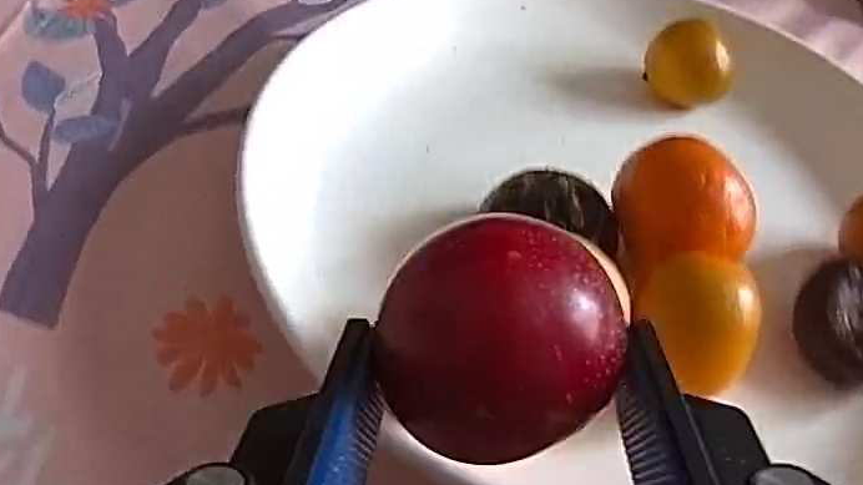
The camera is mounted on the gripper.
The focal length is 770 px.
proximity winner the red plum seen at (x=500, y=338) vs the white oval plate seen at (x=382, y=107) - the red plum
width of the red plum seen at (x=500, y=338) - 3.6 cm
the white oval plate seen at (x=382, y=107) to the red plum seen at (x=500, y=338) straight line - 18.5 cm
